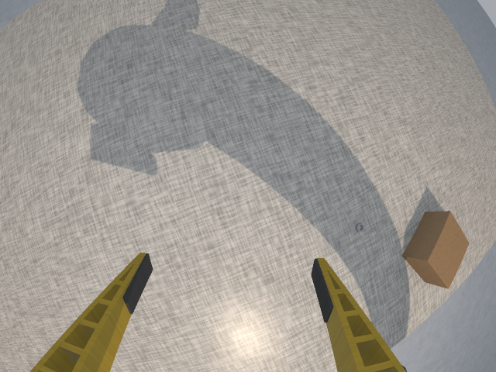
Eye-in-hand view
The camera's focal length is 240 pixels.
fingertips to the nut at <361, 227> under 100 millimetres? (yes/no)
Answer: No.
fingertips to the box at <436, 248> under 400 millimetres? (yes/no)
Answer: Yes.
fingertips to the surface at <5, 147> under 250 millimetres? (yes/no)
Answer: No.
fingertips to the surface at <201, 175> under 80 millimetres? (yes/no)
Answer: No.
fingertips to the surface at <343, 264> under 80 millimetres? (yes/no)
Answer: No.
